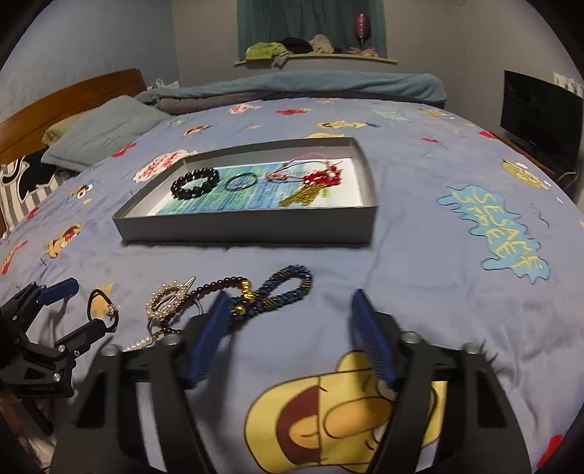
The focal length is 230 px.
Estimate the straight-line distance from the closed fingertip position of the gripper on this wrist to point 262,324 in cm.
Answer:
2.6

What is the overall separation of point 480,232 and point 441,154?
0.763ft

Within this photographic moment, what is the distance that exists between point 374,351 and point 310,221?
4.41 inches

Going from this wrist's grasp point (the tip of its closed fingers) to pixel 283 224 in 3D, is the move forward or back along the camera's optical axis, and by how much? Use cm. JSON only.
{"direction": "forward", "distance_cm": 4.7}

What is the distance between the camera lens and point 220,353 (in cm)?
12.1

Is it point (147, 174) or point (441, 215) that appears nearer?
point (441, 215)

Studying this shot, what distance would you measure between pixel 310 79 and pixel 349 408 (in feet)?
4.15

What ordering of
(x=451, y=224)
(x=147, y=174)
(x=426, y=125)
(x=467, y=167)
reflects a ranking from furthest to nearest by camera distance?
1. (x=426, y=125)
2. (x=147, y=174)
3. (x=467, y=167)
4. (x=451, y=224)

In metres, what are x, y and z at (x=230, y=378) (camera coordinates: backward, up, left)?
(-0.109, -0.081, 0.034)

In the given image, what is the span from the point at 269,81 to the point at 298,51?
1.27 metres

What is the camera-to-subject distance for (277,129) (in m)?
0.52

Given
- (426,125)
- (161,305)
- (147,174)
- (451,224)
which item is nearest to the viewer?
(161,305)

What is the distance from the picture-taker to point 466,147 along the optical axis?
1.197 feet

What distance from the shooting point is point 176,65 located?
165.6 centimetres

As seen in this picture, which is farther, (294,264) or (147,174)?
(147,174)

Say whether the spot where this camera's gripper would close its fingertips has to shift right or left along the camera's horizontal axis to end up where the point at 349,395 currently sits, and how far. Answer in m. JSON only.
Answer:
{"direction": "right", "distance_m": 0.031}

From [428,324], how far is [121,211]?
340 mm

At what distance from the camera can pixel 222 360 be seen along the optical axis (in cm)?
11.7

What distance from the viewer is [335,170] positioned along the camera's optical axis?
0.28m

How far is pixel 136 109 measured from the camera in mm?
890

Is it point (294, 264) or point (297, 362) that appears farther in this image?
point (294, 264)

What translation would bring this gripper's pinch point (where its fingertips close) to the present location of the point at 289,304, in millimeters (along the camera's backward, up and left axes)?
(-14, -6, 1)

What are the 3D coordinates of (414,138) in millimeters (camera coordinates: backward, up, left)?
(-396, 217, -271)

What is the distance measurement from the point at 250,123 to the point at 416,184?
0.55m

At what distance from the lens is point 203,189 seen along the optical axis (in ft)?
0.95

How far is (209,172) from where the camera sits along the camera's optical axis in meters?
0.33

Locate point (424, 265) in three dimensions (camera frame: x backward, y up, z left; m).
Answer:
(-0.153, -0.021, -0.106)
